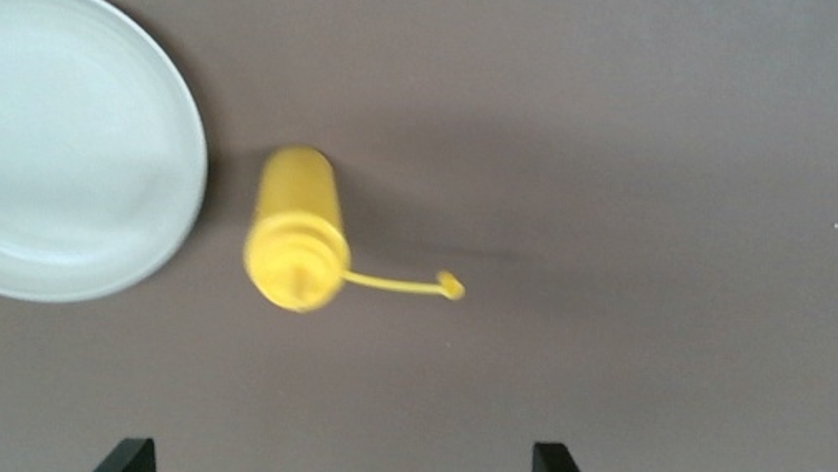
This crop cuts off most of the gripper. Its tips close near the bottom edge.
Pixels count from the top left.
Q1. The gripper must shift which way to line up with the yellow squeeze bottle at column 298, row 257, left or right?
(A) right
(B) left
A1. B

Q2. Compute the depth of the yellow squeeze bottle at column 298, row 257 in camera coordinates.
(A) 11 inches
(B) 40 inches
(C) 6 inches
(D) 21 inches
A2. A

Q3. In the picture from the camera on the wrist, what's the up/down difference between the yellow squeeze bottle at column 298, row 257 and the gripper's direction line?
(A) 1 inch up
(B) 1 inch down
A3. A

